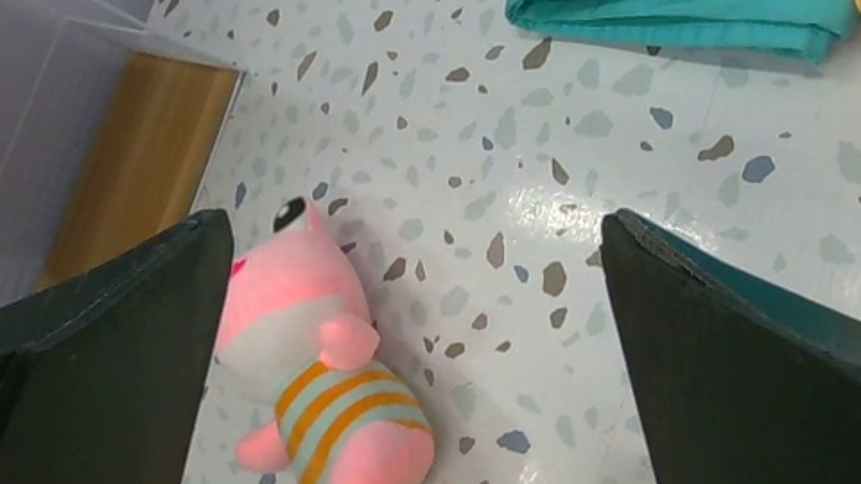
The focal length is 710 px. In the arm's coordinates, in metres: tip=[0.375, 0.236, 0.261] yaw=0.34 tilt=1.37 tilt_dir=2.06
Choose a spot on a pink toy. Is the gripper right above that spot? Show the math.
Pink toy: at (295, 343)
Where the gripper would land: (725, 358)
Error right in the image ≈ -0.202 m
Error up in the image ≈ 0.015 m
Image right, in the arm's axes = (cos(yaw), sin(yaw)) = (cos(0.34), sin(0.34)) = (0.943, 0.333)
Image up, in the arm's axes = (-sin(yaw), cos(yaw)) = (-0.333, 0.943)
Move = error right · image right + error up · image up = -0.202 · (0.943, 0.333) + 0.015 · (-0.333, 0.943) = (-0.195, -0.053) m
Target = tip + move = (0.375, 0.236) + (-0.195, -0.053) = (0.180, 0.183) m
Distance to move = √((-0.195)² + (-0.053)²) = 0.202 m
Lined up (within 0.02 m)? 0.202 ≥ 0.02, so no
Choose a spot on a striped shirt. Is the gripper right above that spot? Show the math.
Striped shirt: at (327, 404)
Where the gripper would land: (725, 358)
Error right in the image ≈ -0.188 m
Error up in the image ≈ -0.016 m
Image right, in the arm's axes = (cos(yaw), sin(yaw)) = (cos(0.34), sin(0.34)) = (0.943, 0.333)
Image up, in the arm's axes = (-sin(yaw), cos(yaw)) = (-0.333, 0.943)
Move = error right · image right + error up · image up = -0.188 · (0.943, 0.333) + (-0.016) · (-0.333, 0.943) = (-0.172, -0.078) m
Target = tip + move = (0.375, 0.236) + (-0.172, -0.078) = (0.203, 0.158) m
Distance to move = √((-0.172)² + (-0.078)²) = 0.189 m
Lined up (within 0.02 m)? 0.189 ≥ 0.02, so no
